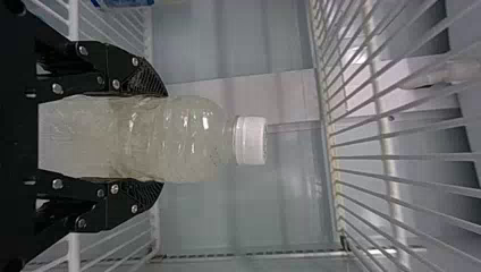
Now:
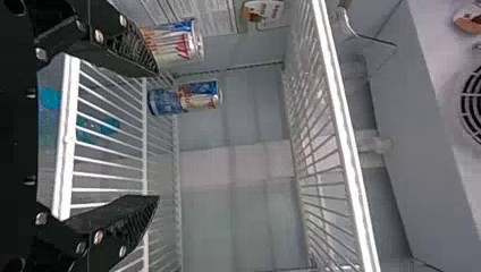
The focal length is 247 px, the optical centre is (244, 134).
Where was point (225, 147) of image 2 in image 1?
[218, 80]
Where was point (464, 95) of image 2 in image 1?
out of view
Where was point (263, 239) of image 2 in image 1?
[272, 210]
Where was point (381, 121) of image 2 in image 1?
[463, 36]
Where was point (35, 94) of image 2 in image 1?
on the gripper
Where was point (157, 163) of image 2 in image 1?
hidden
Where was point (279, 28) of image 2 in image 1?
out of view
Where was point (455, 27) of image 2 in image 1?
out of view
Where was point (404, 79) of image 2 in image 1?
out of view
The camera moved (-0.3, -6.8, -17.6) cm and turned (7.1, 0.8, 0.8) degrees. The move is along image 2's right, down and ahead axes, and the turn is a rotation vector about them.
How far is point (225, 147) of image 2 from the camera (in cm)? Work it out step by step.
Match in image 1: (218, 80)
Lens distortion: small
Corrected for the turn = (218, 80) rotated by (-7.1, -0.8, -0.8) degrees = (215, 112)
Shift in y = 112 - 147 = -35 px
Pixels from centre = 112 - 134 = -22 px
Depth = (focal length * move down - pixels from centre * move ahead) / shift = (247 * (-6.8) - (-22) * (-17.6)) / (-35) = (-1679.6 - 387.2) / (-35) = -2066.8 / (-35) = 59.1 cm
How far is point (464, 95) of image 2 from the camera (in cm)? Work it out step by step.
Match in image 1: out of view, so can't triangulate
Depth: about 34.2 cm
